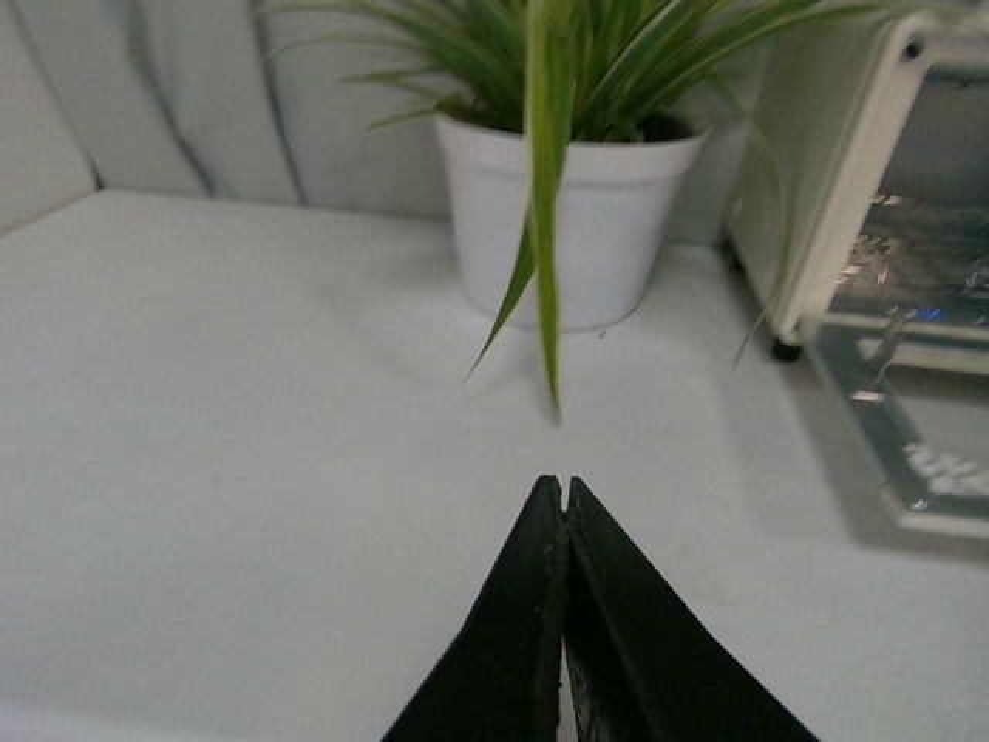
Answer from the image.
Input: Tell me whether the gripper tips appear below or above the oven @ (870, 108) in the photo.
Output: Below.
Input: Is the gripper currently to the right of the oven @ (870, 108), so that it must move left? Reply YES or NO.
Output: NO.
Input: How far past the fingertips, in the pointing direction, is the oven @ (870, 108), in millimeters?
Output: Around 246 millimeters.
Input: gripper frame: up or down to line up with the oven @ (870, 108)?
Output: Up.
